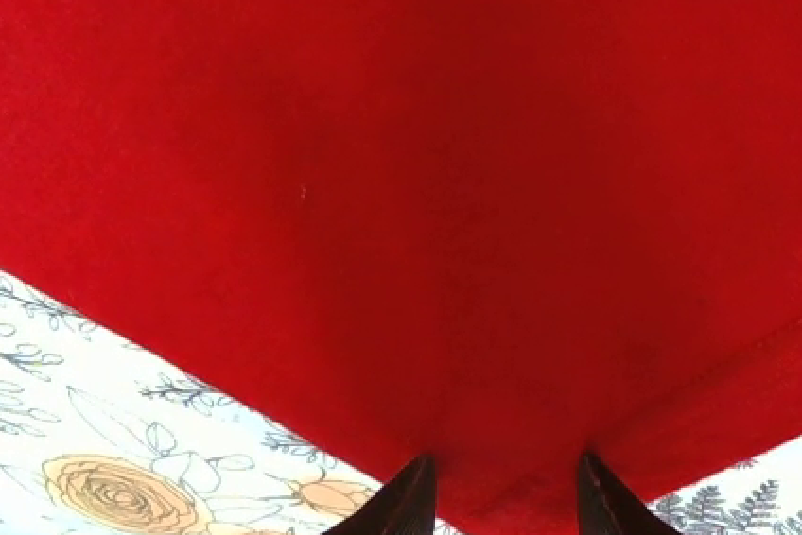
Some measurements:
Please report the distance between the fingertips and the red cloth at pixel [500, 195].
0.065 metres

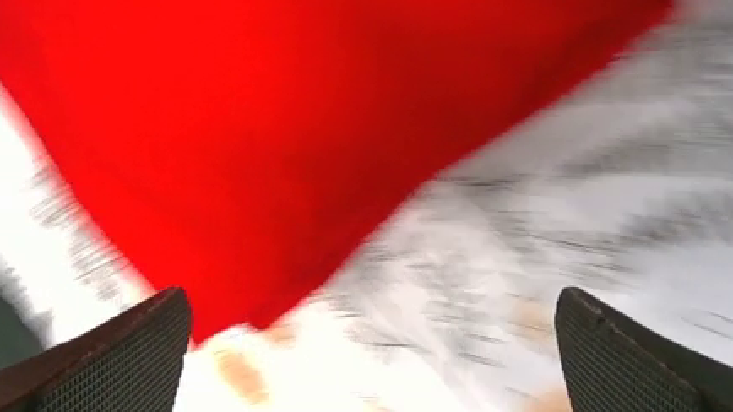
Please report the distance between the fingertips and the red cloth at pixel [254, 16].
0.091 metres

